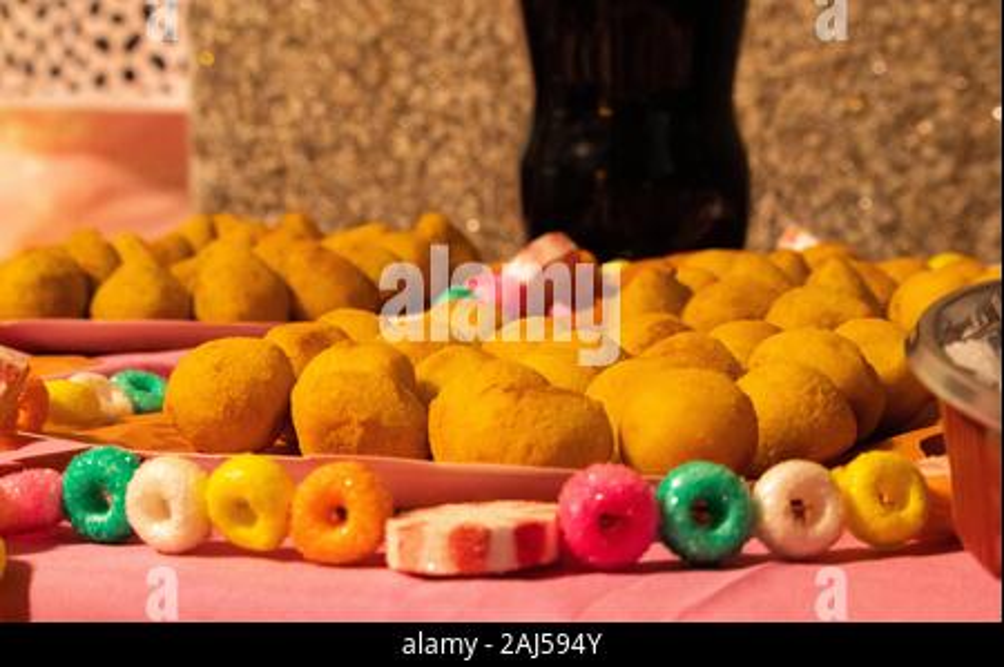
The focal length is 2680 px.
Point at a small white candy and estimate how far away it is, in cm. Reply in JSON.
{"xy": [797, 509], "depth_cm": 58.6}
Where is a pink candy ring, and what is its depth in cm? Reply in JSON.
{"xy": [607, 516], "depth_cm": 57.3}
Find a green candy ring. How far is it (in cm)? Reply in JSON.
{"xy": [706, 511], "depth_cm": 58.2}
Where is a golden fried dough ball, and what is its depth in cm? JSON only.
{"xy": [518, 427], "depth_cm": 60.6}
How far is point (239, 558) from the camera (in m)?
0.592
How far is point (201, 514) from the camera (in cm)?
59.5
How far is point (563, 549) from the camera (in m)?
0.578
